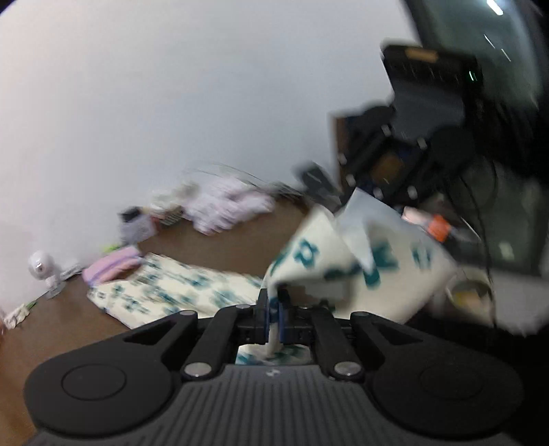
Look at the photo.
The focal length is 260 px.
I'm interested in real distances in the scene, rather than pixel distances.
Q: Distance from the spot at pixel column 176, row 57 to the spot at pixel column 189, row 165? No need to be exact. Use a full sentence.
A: Going straight from the spot at pixel column 189, row 165 to the spot at pixel column 176, row 57 covers 17in.
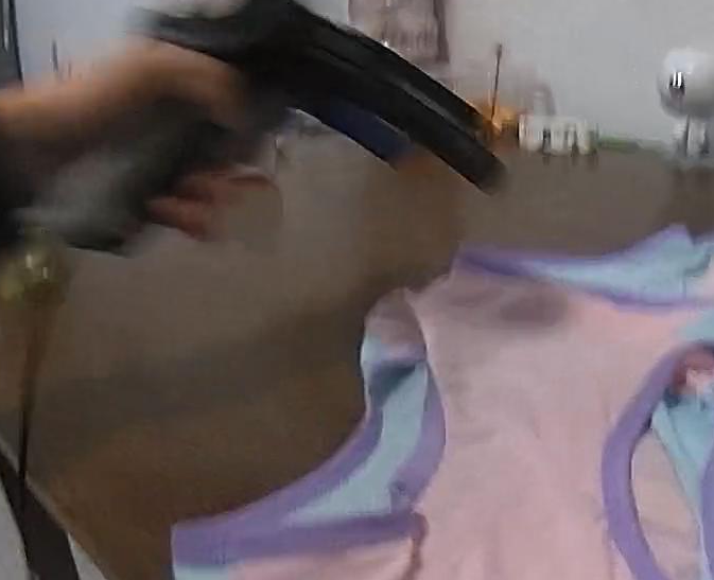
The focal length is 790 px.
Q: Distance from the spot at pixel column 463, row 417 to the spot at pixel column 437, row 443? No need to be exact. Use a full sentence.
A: Going straight from the spot at pixel column 437, row 443 to the spot at pixel column 463, row 417 covers 1in.
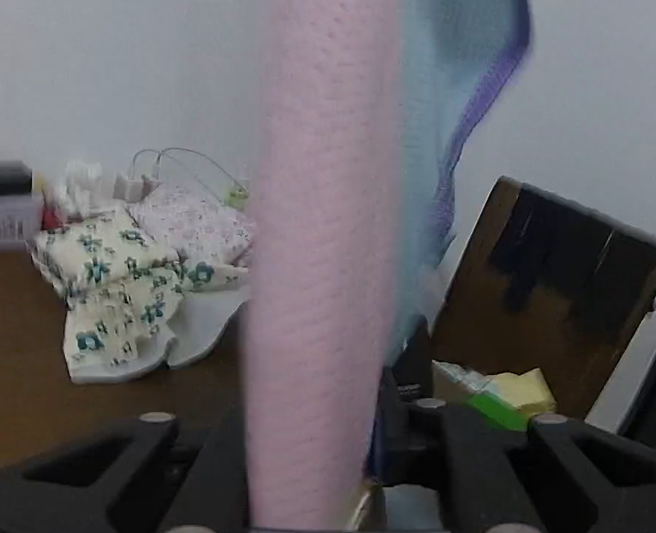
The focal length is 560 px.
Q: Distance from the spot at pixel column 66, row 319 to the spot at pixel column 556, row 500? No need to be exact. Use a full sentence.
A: Going straight from the spot at pixel column 556, row 500 to the spot at pixel column 66, row 319 covers 21in.
